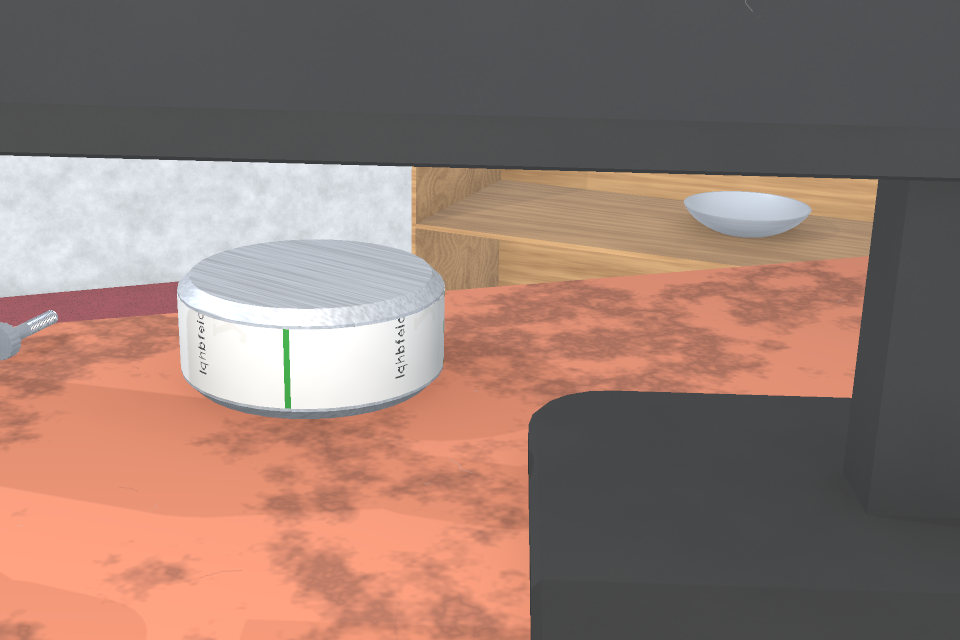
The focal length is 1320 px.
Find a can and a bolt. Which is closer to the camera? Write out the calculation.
Can: pixel (311, 328), depth ~ 38.4 cm
Bolt: pixel (22, 332), depth ~ 44.4 cm
Compare the depths: 38.4 < 44.4
Answer: can
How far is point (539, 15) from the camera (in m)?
0.277
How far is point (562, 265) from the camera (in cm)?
180.0
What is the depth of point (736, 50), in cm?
27.8
